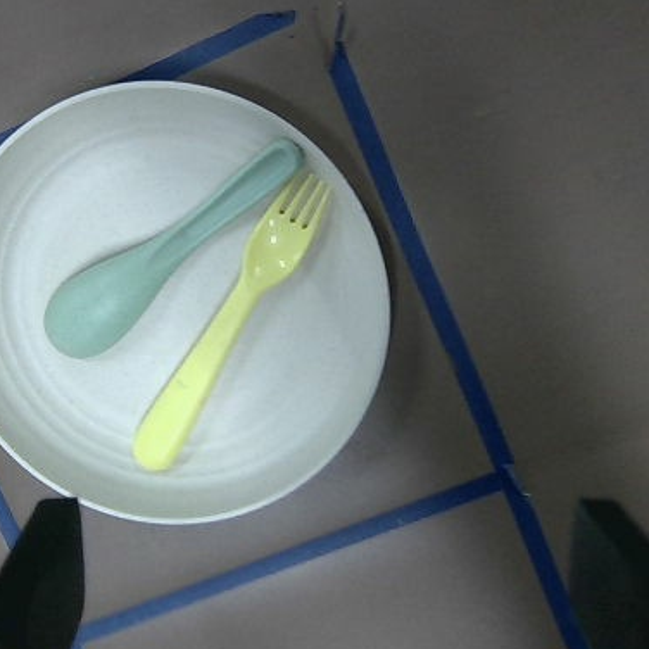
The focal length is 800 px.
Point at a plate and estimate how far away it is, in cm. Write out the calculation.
Location: (106, 168)
Opposite edges: (4, 141), (325, 462)
Size in the image = sqrt((325 - 4)^2 + (462 - 141)^2) = 454 px
Physical size: about 20.2 cm
Depth = focal length * physical size / size in the image = 800 * 20.2 / 454 = 35.6 cm
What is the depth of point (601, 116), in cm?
34.4
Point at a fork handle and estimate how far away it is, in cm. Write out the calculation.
Location: (163, 432)
Opposite edges: (145, 466), (244, 280)
Size in the image = sqrt((244 - 145)^2 + (466 - 280)^2) = 211 px
Physical size: about 10.0 cm
Depth = focal length * physical size / size in the image = 800 * 10.0 / 211 = 37.9 cm
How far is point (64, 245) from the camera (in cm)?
36.4
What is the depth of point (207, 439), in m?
0.378
